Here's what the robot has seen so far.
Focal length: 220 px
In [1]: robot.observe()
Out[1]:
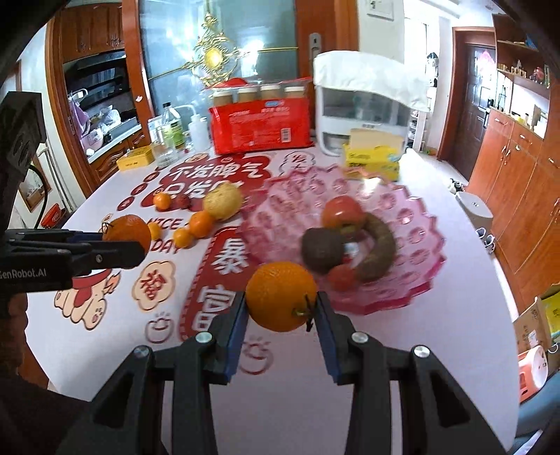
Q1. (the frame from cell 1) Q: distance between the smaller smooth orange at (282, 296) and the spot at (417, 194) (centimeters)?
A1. 45.9 centimetres

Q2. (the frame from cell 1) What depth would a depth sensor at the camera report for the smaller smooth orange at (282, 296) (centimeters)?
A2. 10.0 centimetres

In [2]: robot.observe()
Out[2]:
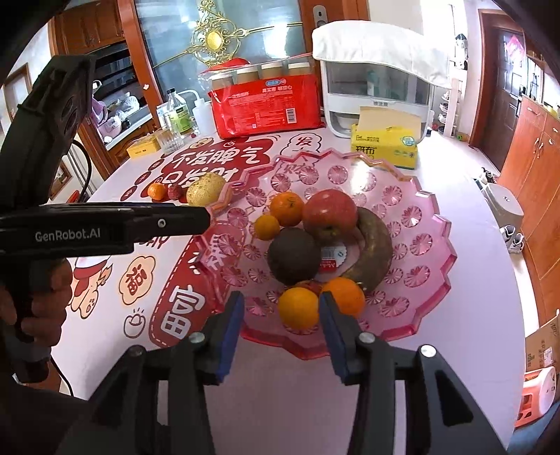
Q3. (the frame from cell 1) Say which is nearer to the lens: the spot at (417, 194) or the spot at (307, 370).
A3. The spot at (307, 370)

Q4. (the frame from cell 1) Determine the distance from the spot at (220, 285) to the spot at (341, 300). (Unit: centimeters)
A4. 16.4 centimetres

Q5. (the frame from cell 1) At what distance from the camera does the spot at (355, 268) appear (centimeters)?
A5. 25.1 centimetres

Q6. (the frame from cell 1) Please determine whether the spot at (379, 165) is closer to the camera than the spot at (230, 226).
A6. Nope

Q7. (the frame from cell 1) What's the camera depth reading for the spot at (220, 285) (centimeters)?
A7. 28.0 centimetres

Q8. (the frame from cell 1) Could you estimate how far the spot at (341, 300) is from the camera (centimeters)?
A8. 19.6 centimetres

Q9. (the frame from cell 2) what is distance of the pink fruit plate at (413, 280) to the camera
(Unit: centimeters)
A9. 17.5 centimetres

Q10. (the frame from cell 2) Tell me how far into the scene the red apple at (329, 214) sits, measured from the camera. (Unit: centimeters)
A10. 22.5 centimetres

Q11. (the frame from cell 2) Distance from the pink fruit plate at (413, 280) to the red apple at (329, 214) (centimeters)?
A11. 11.3 centimetres

